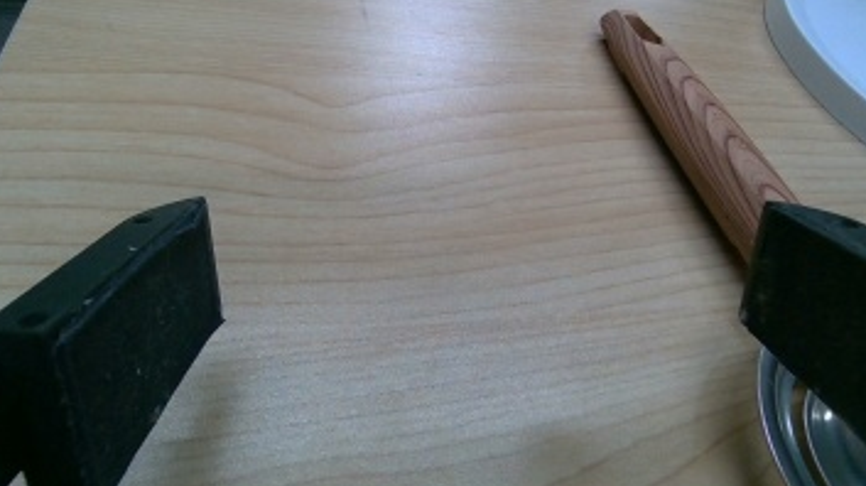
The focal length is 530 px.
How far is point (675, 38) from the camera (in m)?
0.225
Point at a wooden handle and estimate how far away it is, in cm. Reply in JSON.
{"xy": [737, 180], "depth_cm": 15.0}
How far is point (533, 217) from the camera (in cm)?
14.8
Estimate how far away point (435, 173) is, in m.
0.151
